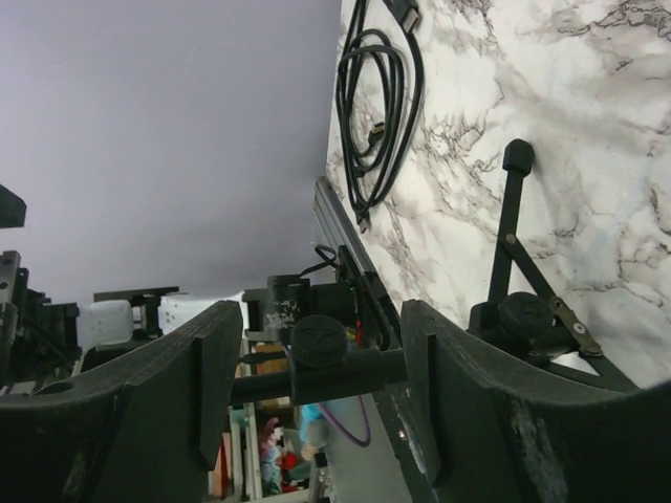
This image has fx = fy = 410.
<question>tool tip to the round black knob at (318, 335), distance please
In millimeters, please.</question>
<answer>14 mm</answer>
